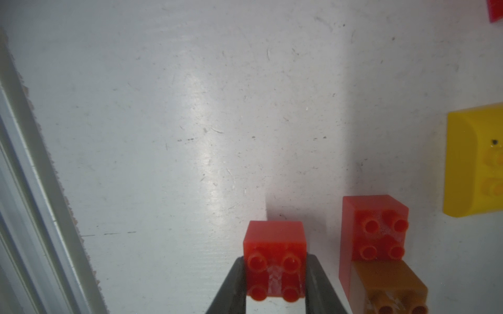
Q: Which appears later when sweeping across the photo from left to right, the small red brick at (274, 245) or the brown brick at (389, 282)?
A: the brown brick
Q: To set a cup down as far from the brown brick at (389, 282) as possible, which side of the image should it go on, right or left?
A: left
